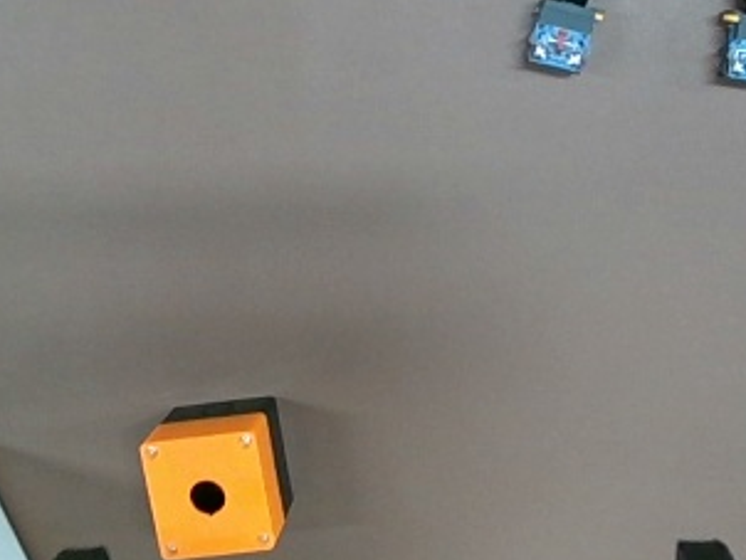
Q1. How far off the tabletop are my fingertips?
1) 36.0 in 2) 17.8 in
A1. 2)

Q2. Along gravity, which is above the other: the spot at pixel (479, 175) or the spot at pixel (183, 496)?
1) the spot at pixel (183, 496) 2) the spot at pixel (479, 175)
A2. 1)

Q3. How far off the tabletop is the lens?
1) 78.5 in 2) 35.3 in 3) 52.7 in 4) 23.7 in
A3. 4)

